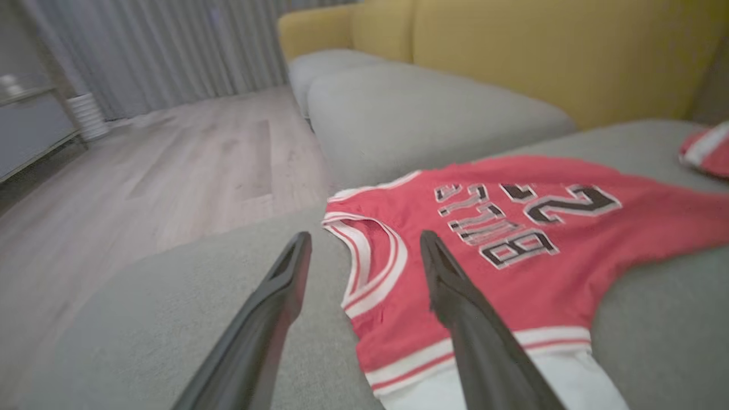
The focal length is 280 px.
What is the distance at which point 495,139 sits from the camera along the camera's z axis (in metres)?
0.619

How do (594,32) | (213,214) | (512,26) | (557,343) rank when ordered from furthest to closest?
(213,214)
(512,26)
(594,32)
(557,343)

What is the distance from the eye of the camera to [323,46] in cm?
238.7

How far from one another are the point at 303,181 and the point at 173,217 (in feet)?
1.812

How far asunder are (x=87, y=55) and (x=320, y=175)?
3.128m

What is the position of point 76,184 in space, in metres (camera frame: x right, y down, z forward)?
(-1.722, -0.203, 1.583)

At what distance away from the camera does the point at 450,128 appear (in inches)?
24.77

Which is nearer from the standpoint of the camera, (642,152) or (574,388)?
(574,388)

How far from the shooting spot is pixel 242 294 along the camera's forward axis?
281 mm

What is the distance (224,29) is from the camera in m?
2.794

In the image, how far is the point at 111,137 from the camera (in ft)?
7.577

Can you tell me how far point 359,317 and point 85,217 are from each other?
64.59 inches

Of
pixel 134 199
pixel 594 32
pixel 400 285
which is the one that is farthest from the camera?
pixel 134 199

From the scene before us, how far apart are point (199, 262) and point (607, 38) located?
3.008 feet

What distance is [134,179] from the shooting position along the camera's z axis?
59.61 inches

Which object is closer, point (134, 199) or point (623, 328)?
point (623, 328)

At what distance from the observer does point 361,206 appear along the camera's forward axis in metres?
0.370

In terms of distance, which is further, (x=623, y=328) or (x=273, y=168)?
(x=273, y=168)

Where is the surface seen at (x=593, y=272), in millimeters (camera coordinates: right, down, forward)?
(192, 46, 228)

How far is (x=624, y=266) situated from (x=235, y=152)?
5.814 ft

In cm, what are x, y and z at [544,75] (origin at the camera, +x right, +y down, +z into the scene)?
(50.6, -40.3, 76.7)

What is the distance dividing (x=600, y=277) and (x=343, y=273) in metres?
0.222

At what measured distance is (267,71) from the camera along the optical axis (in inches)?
122.07
